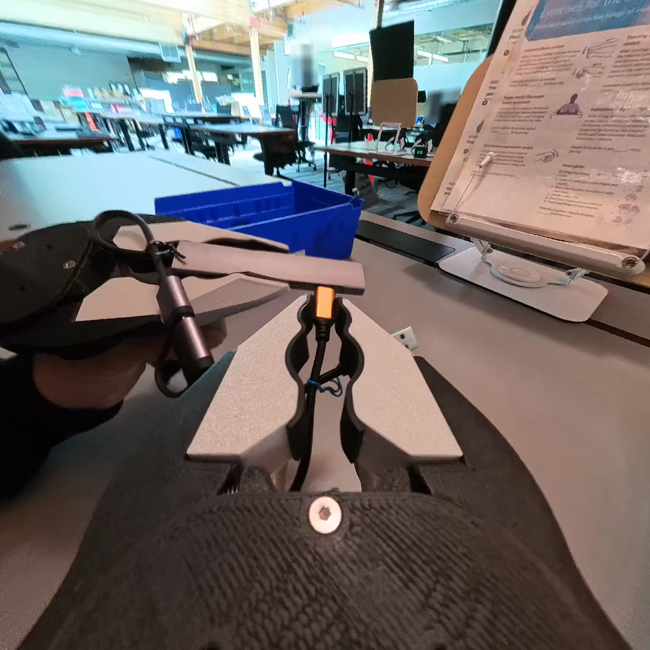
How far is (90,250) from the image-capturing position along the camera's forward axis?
15.3 centimetres

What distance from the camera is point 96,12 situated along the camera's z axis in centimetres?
434.5

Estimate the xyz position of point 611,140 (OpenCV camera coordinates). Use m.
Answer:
(0.318, -0.205, 0.303)

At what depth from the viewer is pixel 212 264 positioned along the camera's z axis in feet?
0.475

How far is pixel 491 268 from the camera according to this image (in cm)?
48.2

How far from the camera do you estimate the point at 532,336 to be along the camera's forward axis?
35.0cm

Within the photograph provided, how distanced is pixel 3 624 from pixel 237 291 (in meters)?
0.218

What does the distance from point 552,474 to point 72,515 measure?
352mm

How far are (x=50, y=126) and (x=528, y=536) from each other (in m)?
3.978

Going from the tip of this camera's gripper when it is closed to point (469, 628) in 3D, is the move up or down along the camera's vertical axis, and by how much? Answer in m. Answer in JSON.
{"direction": "down", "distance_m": 0.057}

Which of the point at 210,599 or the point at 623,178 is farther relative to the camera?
the point at 623,178

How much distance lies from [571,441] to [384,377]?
263 mm

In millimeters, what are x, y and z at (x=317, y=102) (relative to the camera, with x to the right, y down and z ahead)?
(-128, -3737, 4571)

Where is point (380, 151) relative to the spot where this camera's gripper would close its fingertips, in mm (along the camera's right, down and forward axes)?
(387, -1191, 1742)

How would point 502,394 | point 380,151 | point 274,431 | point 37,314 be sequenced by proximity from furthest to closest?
point 380,151, point 502,394, point 37,314, point 274,431

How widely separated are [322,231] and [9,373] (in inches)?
15.04

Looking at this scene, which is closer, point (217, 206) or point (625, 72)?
point (625, 72)

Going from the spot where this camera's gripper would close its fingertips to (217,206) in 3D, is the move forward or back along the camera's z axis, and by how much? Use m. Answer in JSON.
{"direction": "forward", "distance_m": 0.353}

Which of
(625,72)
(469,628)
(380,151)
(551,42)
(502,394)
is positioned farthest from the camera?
(380,151)

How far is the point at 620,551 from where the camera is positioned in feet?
0.583

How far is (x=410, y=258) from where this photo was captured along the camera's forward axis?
0.535 m

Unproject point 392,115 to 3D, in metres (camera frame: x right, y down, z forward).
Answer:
(0.430, -1.324, 1.727)

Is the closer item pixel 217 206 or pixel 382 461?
pixel 382 461

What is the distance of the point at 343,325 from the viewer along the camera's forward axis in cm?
12.3

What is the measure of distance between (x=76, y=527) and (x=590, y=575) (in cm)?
32.9

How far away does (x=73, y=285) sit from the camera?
14.1cm

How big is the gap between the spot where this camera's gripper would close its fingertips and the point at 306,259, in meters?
0.027
